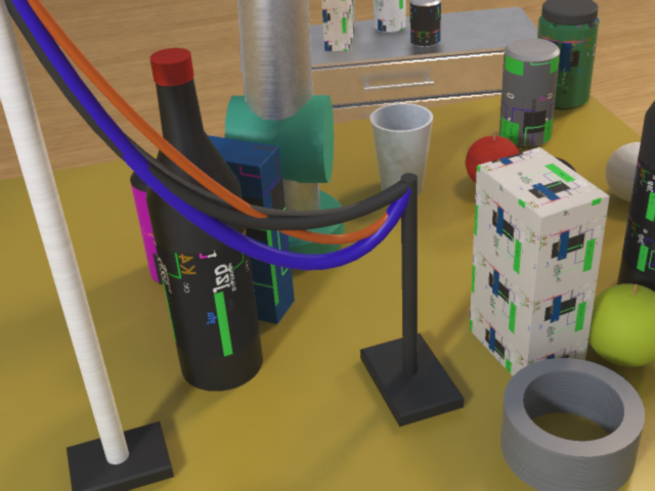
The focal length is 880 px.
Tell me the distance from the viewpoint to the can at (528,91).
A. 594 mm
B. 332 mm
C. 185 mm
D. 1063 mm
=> D
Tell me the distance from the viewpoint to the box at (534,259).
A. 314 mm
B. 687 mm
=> B
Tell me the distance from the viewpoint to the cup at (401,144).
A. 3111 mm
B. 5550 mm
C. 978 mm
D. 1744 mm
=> C
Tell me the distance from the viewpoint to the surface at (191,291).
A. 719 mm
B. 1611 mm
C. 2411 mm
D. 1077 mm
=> A
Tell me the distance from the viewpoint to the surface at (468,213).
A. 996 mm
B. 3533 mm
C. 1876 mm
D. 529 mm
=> A
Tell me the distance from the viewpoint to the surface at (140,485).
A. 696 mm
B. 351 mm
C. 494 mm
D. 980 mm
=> A
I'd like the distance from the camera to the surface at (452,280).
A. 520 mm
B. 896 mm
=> B
